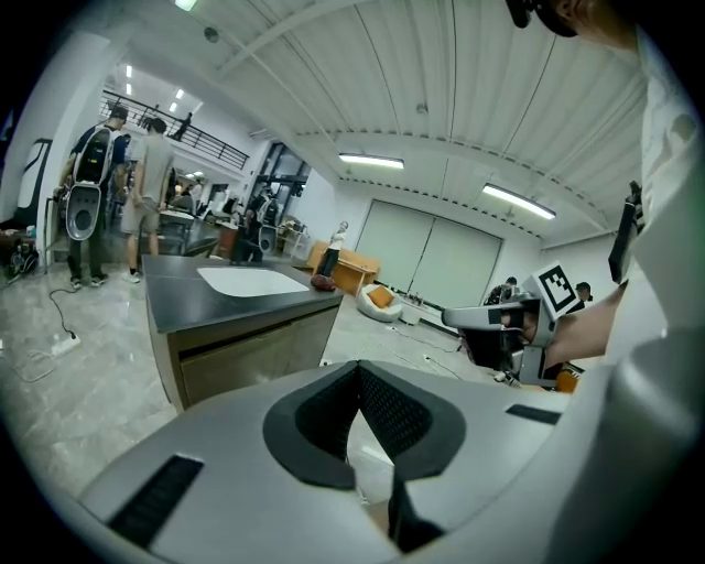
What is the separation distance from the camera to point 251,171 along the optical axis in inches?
199.75

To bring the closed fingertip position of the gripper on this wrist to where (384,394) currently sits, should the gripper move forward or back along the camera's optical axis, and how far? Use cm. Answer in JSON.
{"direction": "back", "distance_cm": 3.1}

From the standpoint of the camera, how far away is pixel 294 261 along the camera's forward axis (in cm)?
410.2

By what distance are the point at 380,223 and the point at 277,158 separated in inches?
187.62

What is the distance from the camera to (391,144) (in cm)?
217.8

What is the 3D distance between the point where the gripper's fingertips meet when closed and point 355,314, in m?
2.66

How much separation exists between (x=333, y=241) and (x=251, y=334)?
10.234 ft

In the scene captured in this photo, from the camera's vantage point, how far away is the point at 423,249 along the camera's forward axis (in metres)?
3.71

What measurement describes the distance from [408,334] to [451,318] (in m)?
2.60

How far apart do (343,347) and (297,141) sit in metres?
3.80

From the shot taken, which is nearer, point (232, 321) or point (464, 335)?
point (464, 335)

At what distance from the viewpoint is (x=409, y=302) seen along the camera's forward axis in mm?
3473

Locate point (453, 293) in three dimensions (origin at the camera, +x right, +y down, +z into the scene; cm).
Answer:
(223.0, 27.9, 348.2)

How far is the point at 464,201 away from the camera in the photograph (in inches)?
118.24

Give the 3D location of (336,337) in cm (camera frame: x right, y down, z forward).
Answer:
(-20.6, 62.7, 179.6)

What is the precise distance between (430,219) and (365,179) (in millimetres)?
1924

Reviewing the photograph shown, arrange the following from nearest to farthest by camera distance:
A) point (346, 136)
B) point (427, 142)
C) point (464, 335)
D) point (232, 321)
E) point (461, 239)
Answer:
point (464, 335) → point (232, 321) → point (427, 142) → point (346, 136) → point (461, 239)

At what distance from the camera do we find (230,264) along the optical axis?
0.60 m

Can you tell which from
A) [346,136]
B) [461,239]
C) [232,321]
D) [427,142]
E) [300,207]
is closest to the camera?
[232,321]

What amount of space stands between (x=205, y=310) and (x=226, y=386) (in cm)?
24.0

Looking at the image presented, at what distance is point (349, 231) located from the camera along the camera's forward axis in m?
4.27

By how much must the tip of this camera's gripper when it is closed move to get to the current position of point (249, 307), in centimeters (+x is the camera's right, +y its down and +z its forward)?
(-27.6, 1.4, 27.2)

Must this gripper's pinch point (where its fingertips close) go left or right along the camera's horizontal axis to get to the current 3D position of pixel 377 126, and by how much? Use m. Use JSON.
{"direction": "right", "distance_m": 0.306}

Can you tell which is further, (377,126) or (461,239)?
(461,239)

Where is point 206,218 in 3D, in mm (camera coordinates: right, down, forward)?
(-4735, -2004, 4116)

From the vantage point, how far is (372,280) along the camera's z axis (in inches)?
155.73

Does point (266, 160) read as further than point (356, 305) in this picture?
Yes
